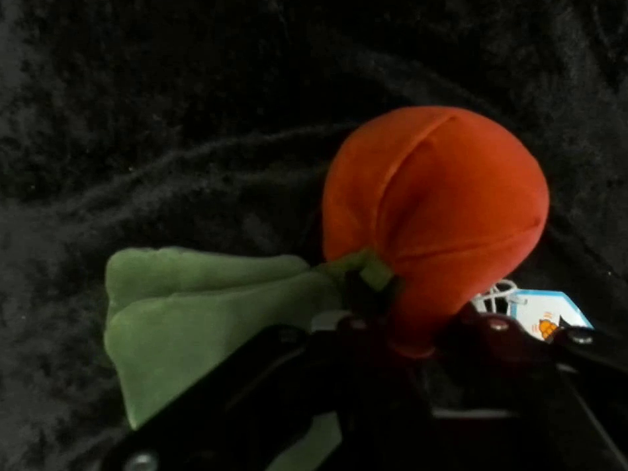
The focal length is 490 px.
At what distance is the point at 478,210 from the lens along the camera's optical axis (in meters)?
0.135

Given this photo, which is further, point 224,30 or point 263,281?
point 224,30

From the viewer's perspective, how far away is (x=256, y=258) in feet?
0.602

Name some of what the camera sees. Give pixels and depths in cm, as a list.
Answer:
- white tag (548, 311): 19.6 cm

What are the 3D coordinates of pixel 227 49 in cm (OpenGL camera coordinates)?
(-3.6, 7.6, -19.9)

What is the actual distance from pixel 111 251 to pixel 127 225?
0.012m

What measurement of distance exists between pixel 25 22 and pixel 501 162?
0.190m

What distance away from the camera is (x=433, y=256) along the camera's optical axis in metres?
0.139

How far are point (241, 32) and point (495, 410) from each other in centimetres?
16.9

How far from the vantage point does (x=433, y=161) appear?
0.142 m

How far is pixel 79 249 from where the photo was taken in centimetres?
19.1

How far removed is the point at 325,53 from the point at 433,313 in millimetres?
119

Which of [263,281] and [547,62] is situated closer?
[263,281]

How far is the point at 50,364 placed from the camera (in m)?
0.188

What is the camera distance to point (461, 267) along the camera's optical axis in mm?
136

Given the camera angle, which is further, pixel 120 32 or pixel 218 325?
pixel 120 32

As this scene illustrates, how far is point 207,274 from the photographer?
177 mm

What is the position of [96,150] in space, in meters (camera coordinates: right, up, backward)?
(-0.087, 0.034, -0.194)
